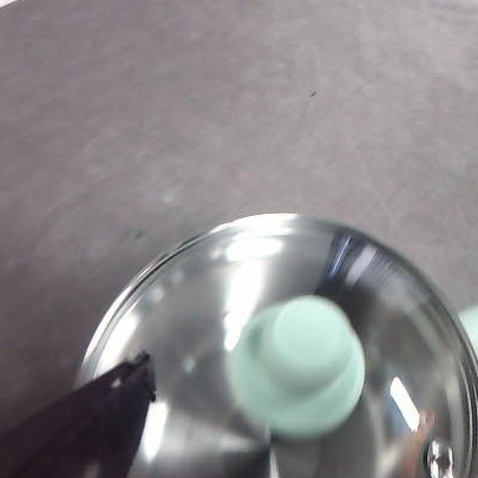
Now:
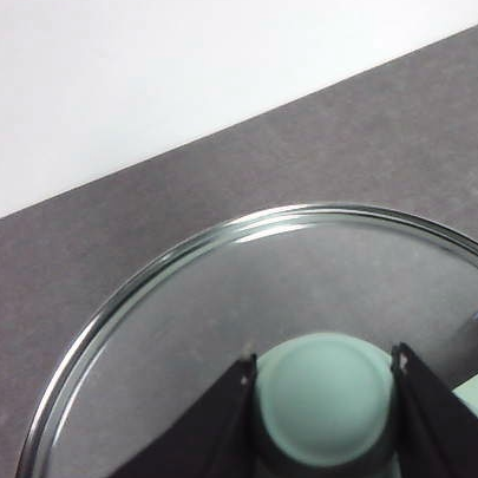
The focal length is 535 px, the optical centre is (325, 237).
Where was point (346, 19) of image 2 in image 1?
out of view
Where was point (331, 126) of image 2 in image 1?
out of view
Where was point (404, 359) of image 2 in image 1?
on the gripper
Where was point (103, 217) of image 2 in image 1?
out of view
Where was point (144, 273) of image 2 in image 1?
moved
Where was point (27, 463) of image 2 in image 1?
moved
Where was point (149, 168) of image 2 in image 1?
out of view
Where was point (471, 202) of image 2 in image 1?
[88, 183]
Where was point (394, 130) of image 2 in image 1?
out of view
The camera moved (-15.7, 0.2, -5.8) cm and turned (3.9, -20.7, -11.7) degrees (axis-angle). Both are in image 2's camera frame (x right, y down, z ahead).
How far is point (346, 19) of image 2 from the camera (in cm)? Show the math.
Same point in image 1: out of view, so can't triangulate
Estimated depth ≈ 57.4 cm
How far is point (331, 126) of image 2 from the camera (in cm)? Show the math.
Same point in image 1: out of view, so can't triangulate
Estimated depth ≈ 58.8 cm
